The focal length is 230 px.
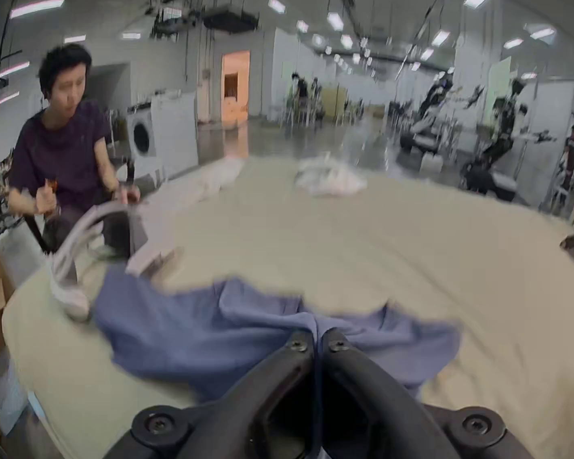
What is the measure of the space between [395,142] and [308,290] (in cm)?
499.1

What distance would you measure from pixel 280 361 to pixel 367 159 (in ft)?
11.43

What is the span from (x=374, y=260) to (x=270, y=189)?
16.61 inches

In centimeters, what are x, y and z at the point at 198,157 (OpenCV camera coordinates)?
(-104.8, -82.5, 247.8)

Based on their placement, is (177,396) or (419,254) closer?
(177,396)

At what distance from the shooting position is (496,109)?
163.9cm

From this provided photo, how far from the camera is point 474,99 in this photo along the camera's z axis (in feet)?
11.44

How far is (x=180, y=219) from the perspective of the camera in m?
0.57

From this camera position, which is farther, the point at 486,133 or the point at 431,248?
the point at 486,133

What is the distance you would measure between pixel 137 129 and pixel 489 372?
284.4 cm

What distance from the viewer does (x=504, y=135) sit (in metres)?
1.61

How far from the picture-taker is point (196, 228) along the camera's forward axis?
0.54 metres

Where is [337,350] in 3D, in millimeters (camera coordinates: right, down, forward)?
(19, 48, 82)

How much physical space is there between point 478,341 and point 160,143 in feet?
8.37

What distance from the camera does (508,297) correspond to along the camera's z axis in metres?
0.30

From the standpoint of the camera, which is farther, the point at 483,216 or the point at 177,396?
the point at 483,216

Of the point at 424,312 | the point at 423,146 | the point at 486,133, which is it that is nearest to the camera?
the point at 424,312

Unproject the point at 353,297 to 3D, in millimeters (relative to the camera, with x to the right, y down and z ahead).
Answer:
(106, 111, 350)

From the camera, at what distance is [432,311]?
308mm

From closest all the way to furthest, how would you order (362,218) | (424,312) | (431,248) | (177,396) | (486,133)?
(177,396)
(424,312)
(431,248)
(362,218)
(486,133)

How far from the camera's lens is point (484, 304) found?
300mm

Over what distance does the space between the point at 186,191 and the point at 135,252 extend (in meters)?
0.37

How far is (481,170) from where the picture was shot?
73.50 inches
